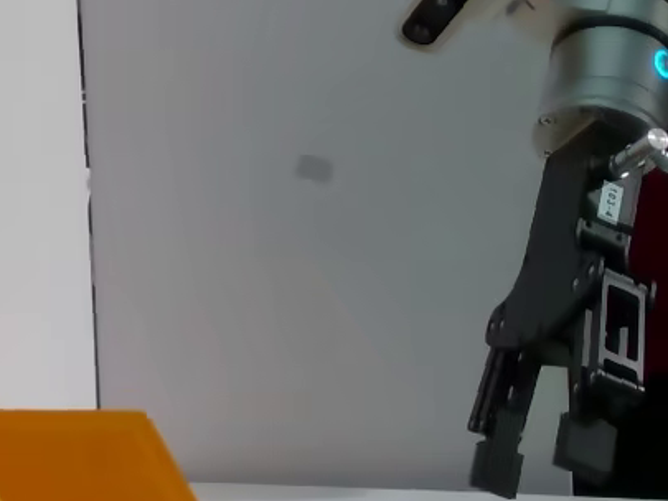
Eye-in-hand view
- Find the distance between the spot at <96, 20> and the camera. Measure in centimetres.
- 86.0 cm
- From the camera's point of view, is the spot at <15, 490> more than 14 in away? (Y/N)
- Y
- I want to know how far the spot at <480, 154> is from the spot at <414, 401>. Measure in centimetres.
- 21.0 cm
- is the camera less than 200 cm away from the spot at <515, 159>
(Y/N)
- Y
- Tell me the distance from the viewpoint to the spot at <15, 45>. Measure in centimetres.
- 77.0 cm
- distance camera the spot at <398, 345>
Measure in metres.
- 0.824 m
